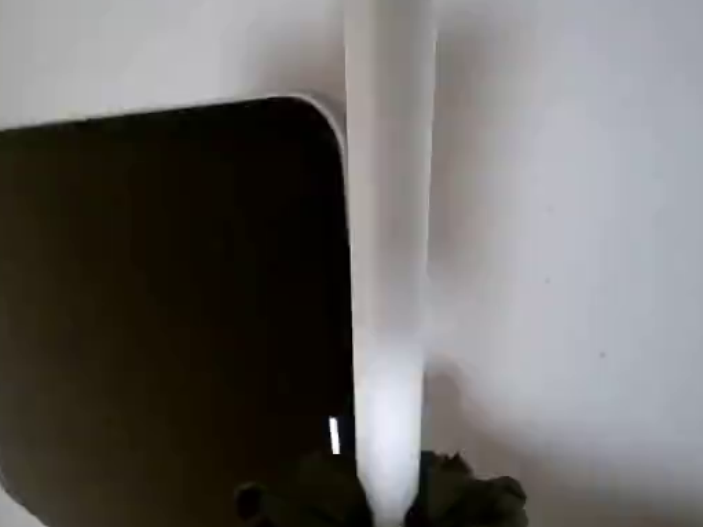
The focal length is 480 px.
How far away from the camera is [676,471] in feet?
0.374

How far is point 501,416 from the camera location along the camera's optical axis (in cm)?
13.0

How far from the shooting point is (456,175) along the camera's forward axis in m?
0.116

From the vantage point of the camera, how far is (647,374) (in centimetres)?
11.0

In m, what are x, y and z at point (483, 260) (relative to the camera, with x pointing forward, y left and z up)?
(0.119, -0.032, 0.001)

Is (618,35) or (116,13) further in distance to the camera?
(116,13)

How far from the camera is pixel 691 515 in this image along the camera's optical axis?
0.378ft

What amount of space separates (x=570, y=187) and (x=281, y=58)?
0.264 feet

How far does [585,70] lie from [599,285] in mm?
44

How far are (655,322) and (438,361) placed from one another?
0.168ft

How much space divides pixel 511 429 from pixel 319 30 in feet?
0.378

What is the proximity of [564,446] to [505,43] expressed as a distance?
96 mm

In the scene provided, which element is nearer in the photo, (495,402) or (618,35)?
(618,35)

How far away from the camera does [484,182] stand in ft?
0.373

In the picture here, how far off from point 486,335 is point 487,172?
0.134 feet

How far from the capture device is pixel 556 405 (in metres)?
0.122

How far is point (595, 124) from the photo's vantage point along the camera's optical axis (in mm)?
100

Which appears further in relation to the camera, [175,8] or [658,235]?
[175,8]

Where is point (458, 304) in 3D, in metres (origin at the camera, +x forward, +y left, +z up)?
(0.125, -0.027, -0.011)

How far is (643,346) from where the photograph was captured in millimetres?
109

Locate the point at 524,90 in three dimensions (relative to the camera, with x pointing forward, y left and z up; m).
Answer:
(0.104, -0.036, 0.036)
